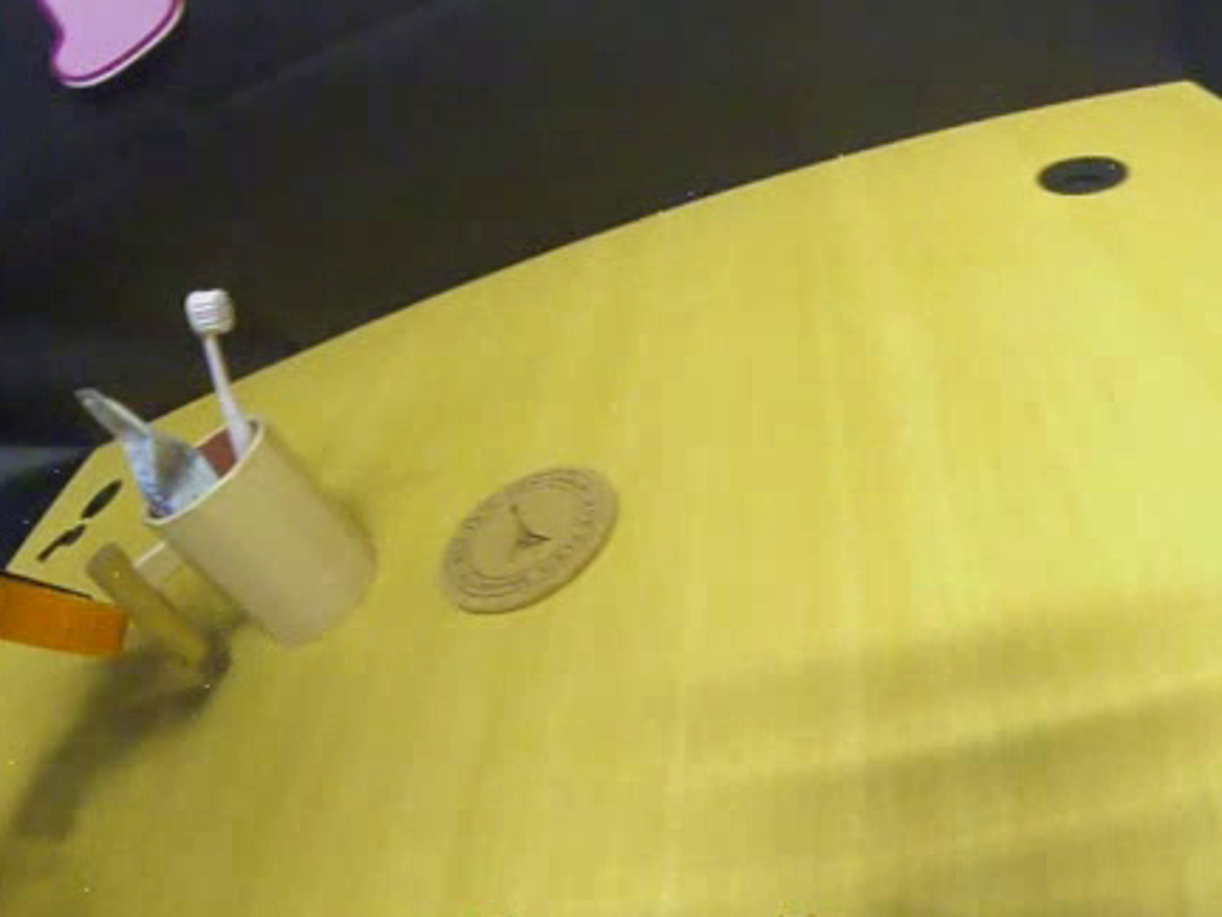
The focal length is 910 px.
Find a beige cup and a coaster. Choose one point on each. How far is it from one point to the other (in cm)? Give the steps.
Beige cup: at (261, 533), depth ≈ 40.8 cm
Coaster: at (524, 547), depth ≈ 40.8 cm
Offset across the image ≈ 12.6 cm
Depth offset = 40.8 - 40.8 = 0.0 cm
Total distance = sqrt(offset across the image^2 + depth offset^2) = sqrt(12.6^2 + 0.0^2) = 12.6 cm
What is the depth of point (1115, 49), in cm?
46.4
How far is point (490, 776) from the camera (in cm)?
31.4
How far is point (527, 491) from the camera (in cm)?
43.9
